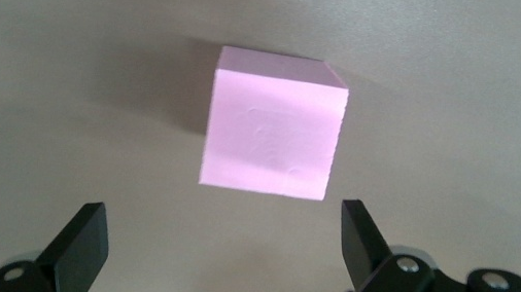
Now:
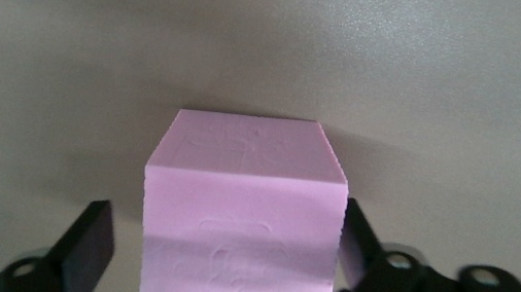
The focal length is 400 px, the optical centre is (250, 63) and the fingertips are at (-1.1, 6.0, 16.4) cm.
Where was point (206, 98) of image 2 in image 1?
[243, 38]
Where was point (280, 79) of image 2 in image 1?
[299, 28]
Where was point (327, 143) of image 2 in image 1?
[332, 71]
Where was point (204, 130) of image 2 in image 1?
[245, 57]
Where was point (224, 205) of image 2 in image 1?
[266, 99]
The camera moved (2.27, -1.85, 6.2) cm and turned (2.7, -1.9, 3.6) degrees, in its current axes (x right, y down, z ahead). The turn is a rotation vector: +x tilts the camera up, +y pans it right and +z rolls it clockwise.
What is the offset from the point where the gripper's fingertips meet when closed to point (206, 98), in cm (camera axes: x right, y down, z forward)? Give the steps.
Match in image 1: (243, 38)
Lens distortion: small
Corrected for the turn = (243, 38) rotated by (-2.7, 1.9, -3.6) degrees = (255, 57)
Shift in x = 255 − 206 = 49 px
Pixels from centre = 255 − 250 = 5 px
Depth = (focal length × move right − pixels from centre × move ahead) / shift = (400 × 2.27 − 5 × 6.2) / 49 = (908 − 31) / 49 = 877 / 49 = 17.9 cm
Right of the camera = (x − centre x) × depth / focal length = (206 − 250) × 17.9 / 400 = -2.0 cm
Down from the camera = (y − centre y) × depth / focal length = (98 − 63) × 17.9 / 400 = 1.6 cm
Offset = (right, down, depth) − fingertips = (-2.0, 1.6, 17.9) − (-1.1, 6.0, 16.4) = (-0.9, -4.4, 1.5) cm
Is that point where the fingertips would close? no
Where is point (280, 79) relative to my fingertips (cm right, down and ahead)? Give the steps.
Match in image 1: (299, 28)
Lens distortion: small
Corrected for the turn = (299, 28) rotated by (-2.7, 1.9, -3.6) degrees = (311, 43)
Shift in y = 43 − 79 = -36 px
Pixels from centre = 43 − 63 = -20 px
Depth = (focal length × move down − pixels from centre × move ahead) / shift = (400 × (-1.85) − (-20) × 6.2) / (-36) = (-740 − (-124)) / (-36) = -616 / (-36) = 17.1 cm
Right of the camera = (x − centre x) × depth / focal length = (280 − 250) × 17.1 / 400 = 1.3 cm
Down from the camera = (y − centre y) × depth / focal length = (79 − 63) × 17.1 / 400 = 0.7 cm
Offset = (right, down, depth) − fingertips = (1.3, 0.7, 17.1) − (-1.1, 6.0, 16.4) = (2.4, -5.3, 0.7) cm
Is that point where the fingertips would close? no
